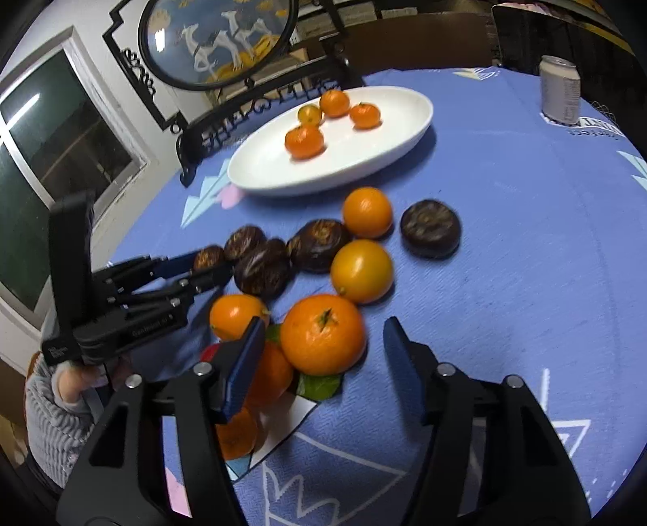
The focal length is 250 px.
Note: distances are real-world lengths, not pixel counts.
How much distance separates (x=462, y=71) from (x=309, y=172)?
17.04 inches

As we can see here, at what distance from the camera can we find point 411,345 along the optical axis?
0.089 meters

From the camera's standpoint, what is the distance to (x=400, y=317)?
0.135m

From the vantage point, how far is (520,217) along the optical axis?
13.9 cm

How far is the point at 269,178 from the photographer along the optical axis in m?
0.276

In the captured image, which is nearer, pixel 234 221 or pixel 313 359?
pixel 313 359

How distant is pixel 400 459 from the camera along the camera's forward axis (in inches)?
3.43

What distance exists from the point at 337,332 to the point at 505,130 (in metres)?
0.288

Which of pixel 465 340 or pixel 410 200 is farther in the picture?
pixel 410 200

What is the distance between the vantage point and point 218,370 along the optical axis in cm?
7.4

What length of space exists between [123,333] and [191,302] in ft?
0.196

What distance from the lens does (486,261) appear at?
0.437ft

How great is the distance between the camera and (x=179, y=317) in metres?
0.136

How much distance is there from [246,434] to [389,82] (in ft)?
1.813

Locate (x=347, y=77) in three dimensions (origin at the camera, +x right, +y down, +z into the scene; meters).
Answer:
(0.043, -0.324, 0.364)

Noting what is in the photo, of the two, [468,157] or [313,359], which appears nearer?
[313,359]

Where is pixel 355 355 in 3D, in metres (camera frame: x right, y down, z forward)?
(0.015, 0.048, 0.113)

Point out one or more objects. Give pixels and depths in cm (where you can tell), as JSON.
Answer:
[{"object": "drink can", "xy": [560, 95]}, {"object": "large orange", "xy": [323, 334], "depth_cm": 11.0}]
